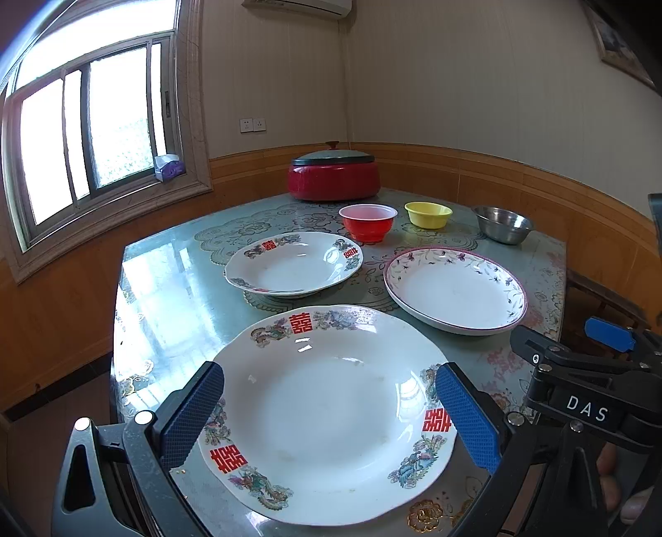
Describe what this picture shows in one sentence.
Two black gripper jaws with blue pads reach toward a table holding three white decorated plates, a red, a yellow and a metal bowl, and a red lidded pot, in a room with a window on the left.
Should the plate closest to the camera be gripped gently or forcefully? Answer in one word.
Gently
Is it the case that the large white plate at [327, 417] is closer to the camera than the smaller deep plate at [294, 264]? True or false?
True.
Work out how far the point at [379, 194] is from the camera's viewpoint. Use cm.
87.1 cm.
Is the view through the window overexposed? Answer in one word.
Yes
